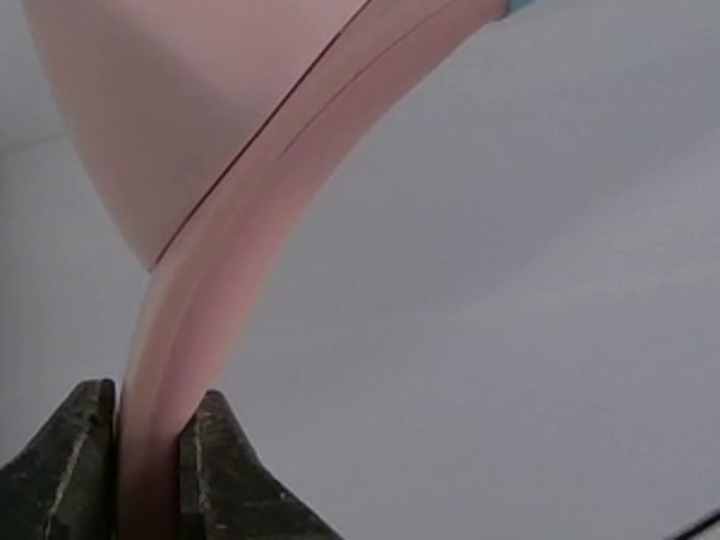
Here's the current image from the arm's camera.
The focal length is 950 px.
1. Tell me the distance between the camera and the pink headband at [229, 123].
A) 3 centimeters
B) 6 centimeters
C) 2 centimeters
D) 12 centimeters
D) 12 centimeters
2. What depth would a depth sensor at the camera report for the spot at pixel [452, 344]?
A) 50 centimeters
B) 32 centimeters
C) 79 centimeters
C) 79 centimeters
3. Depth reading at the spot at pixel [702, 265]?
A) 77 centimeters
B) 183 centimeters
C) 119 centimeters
A) 77 centimeters
